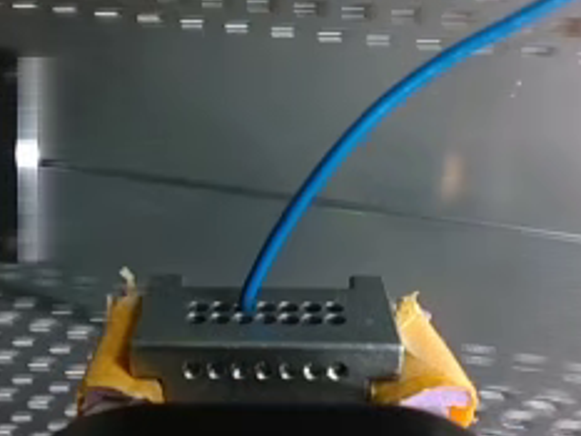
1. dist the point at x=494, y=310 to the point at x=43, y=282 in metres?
0.208
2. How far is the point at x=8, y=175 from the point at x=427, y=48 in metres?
0.198
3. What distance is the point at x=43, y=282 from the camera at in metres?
0.357
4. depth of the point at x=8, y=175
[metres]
0.347
